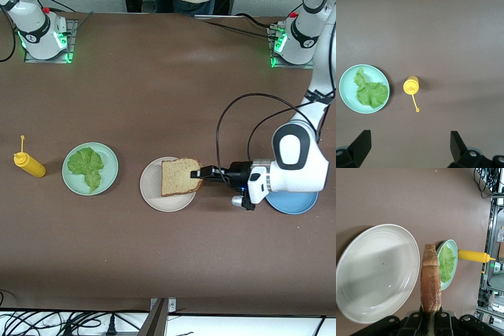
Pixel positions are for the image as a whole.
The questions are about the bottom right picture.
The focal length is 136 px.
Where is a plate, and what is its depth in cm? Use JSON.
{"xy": [369, 273], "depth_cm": 26.1}
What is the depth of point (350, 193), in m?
0.22
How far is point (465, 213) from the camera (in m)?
0.71
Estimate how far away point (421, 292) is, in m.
0.12
